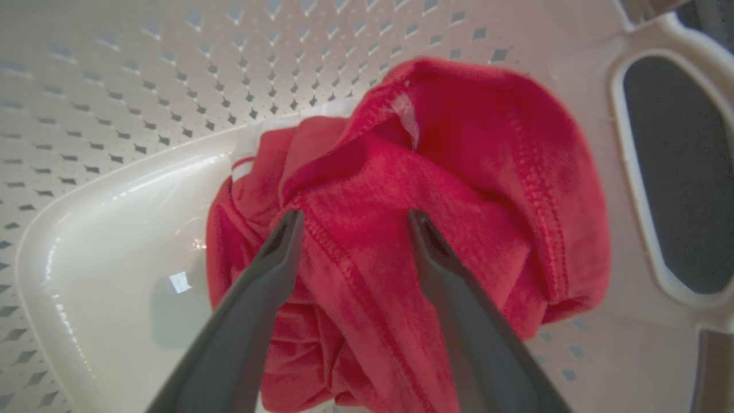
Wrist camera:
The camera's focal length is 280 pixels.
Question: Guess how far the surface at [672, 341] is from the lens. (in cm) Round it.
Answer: approx. 11 centimetres

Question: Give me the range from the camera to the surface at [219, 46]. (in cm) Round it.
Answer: approx. 10 centimetres

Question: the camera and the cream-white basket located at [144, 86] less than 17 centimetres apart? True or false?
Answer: true

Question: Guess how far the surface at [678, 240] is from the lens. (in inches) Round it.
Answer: approx. 4 inches

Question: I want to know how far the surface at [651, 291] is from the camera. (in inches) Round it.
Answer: approx. 4 inches

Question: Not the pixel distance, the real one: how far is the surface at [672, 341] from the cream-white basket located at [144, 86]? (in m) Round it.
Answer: approx. 0.23 metres

